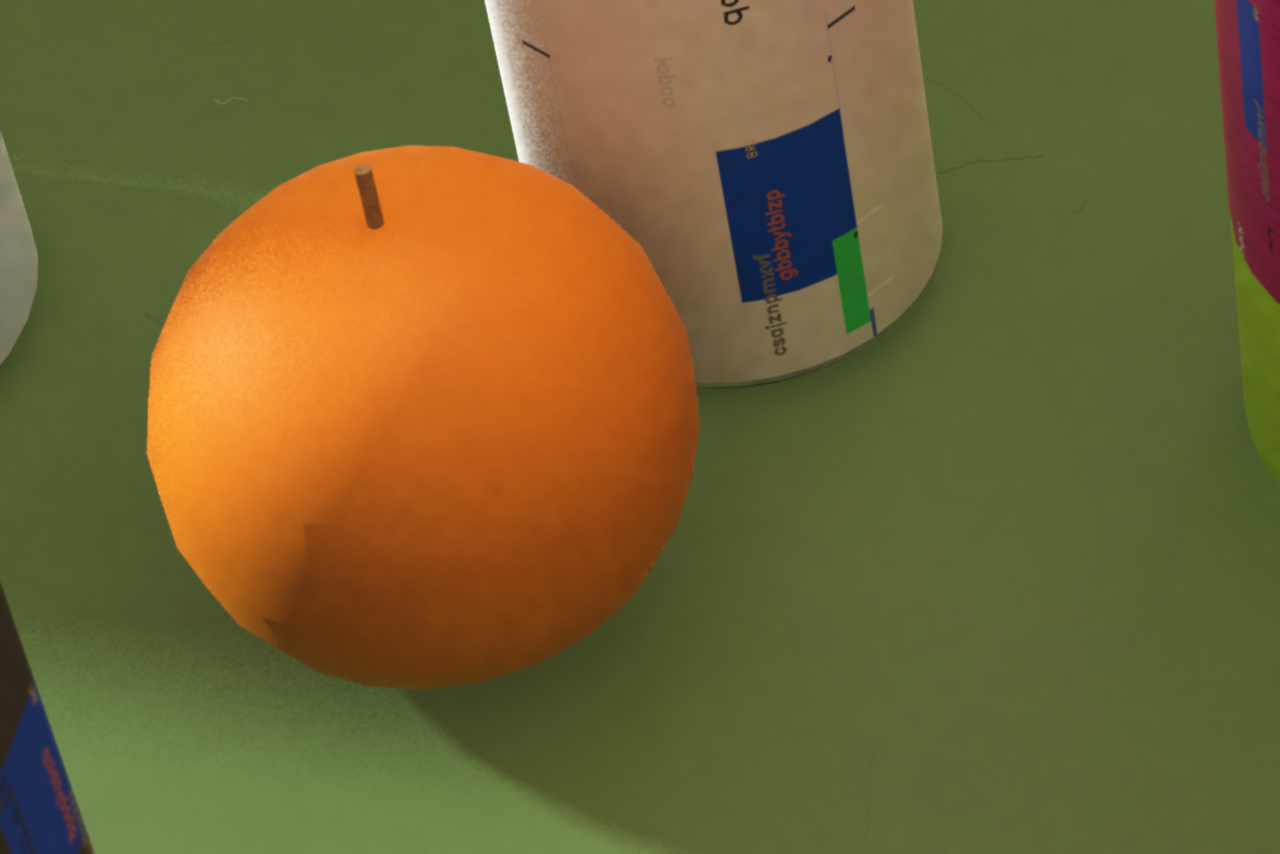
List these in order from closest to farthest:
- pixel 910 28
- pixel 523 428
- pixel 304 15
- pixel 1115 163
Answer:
pixel 523 428
pixel 910 28
pixel 1115 163
pixel 304 15

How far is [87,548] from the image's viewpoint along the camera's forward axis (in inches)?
27.29

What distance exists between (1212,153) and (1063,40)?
42 mm

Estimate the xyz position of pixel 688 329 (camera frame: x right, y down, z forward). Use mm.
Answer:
(8, -15, 686)

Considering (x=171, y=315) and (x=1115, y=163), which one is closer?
(x=171, y=315)

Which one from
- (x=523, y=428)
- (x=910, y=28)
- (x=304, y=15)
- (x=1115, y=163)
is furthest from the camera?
(x=304, y=15)

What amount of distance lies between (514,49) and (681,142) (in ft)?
0.10

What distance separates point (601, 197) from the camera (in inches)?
26.49

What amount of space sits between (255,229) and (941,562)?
0.386 feet

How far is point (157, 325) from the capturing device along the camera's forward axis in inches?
28.80

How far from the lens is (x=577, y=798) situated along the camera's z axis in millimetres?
637

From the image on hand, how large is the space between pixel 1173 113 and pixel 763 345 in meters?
0.09

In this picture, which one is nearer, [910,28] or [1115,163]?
[910,28]

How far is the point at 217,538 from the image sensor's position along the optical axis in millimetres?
623

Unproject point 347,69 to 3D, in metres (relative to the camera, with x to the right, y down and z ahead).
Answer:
(-0.052, -0.064, 0.777)

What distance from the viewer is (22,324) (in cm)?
73.0

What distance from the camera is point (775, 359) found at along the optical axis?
0.69m

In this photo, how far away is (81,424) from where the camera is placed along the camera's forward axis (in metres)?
0.72

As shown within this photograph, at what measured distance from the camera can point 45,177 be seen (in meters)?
0.77

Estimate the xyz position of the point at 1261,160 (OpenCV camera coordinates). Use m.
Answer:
(0.089, -0.038, 0.619)

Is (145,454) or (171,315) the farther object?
(145,454)

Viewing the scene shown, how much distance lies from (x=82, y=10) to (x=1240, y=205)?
25.7cm

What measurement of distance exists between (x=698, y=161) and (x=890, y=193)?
0.122 ft
